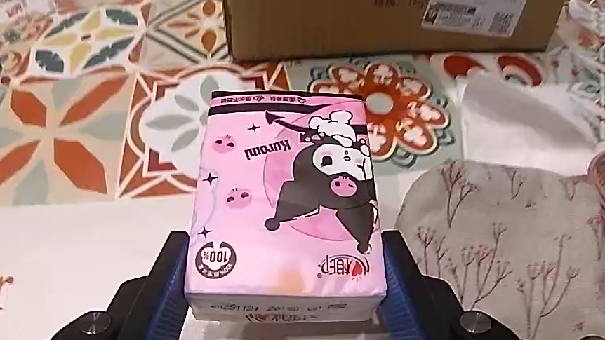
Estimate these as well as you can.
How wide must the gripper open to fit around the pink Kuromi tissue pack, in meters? 0.049 m.
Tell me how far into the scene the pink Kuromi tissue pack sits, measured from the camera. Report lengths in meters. 0.108 m.
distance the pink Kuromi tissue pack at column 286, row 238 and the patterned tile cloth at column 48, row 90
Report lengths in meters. 0.204 m.
